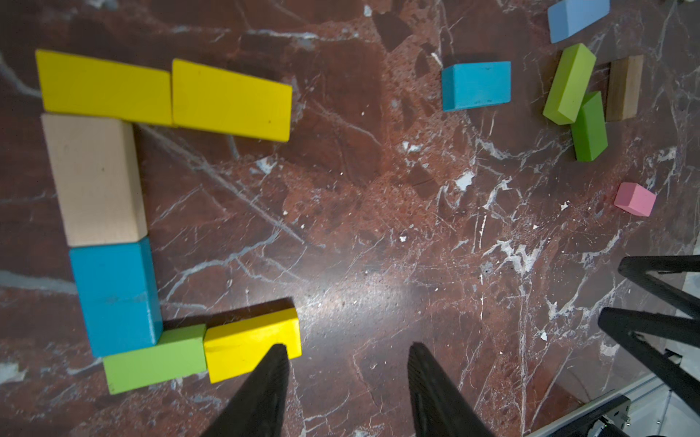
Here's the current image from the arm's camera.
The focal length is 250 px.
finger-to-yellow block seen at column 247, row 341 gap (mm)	100
